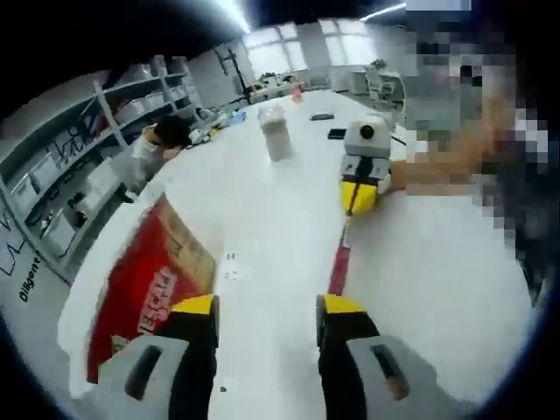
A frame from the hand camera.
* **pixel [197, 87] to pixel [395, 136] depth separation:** 1747 mm
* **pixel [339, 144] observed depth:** 424 mm
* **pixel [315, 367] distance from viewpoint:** 170 mm
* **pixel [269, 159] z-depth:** 551 mm
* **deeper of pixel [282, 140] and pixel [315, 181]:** pixel [282, 140]
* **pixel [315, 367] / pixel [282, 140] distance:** 498 mm
